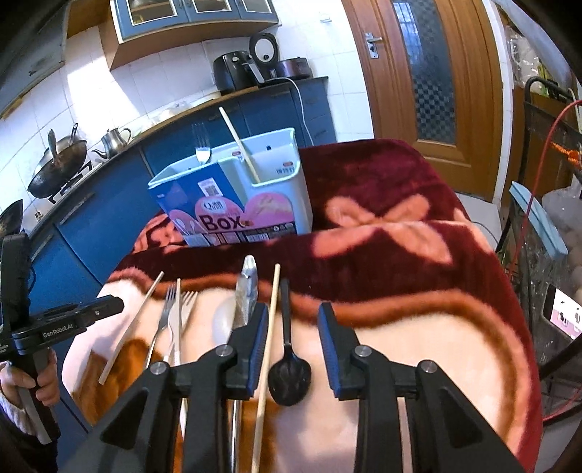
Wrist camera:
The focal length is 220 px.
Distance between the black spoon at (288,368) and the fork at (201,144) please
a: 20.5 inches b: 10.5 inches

b

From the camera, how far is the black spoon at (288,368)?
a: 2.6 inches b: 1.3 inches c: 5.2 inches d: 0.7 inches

c

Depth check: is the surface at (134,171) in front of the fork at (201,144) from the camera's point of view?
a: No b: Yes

a

